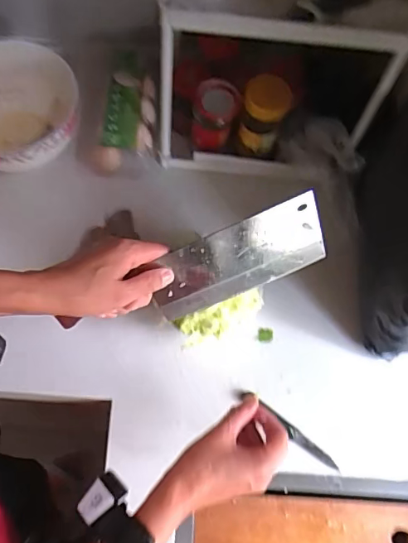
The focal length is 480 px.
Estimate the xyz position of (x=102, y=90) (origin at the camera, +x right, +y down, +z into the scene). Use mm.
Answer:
(-201, -337, 981)

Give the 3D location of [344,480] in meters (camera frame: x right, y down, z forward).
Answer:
(0.192, 0.291, 0.627)

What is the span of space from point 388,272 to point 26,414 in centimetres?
103.8

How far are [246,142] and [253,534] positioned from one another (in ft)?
1.878

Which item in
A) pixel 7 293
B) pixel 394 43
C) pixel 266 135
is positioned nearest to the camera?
pixel 7 293

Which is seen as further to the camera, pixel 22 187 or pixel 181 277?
pixel 22 187

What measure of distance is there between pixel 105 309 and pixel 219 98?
433mm

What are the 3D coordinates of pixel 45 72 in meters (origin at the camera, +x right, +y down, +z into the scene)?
(-0.251, -0.299, 0.787)

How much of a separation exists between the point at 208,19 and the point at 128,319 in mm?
359

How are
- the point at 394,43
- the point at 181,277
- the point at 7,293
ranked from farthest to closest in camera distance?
the point at 394,43 → the point at 181,277 → the point at 7,293

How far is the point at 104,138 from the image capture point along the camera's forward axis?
75.6 cm

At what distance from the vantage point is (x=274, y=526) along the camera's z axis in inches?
23.48

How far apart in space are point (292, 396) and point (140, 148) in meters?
0.436

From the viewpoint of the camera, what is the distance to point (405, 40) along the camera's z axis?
23.77 inches

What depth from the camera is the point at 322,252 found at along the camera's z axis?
1.689 ft

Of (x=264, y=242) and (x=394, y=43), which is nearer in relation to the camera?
(x=264, y=242)

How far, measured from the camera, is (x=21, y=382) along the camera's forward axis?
0.623 metres

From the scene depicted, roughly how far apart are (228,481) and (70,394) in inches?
12.03

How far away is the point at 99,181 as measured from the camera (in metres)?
0.790

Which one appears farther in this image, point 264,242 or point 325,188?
point 325,188

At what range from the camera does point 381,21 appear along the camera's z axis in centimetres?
58.4

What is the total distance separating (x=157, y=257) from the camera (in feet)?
1.560

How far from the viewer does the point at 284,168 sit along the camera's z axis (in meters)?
0.770
